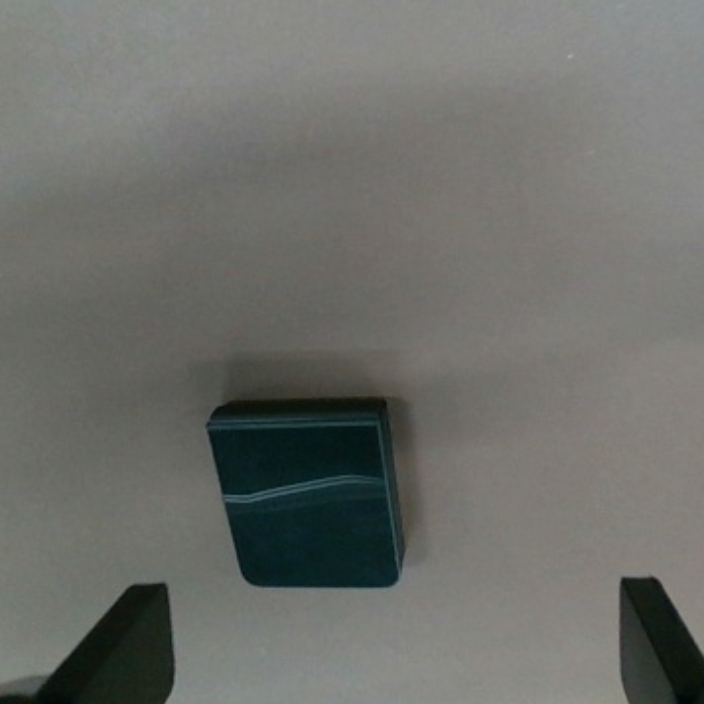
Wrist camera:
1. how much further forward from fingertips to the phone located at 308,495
The approach depth from the fingertips to the phone located at 308,495 is about 0.136m.
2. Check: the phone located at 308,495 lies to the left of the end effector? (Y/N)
Y
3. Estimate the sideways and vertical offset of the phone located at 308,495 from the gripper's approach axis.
The alignment correction needed for the phone located at 308,495 in gripper coordinates is 0.042m to the left and 0.027m down.
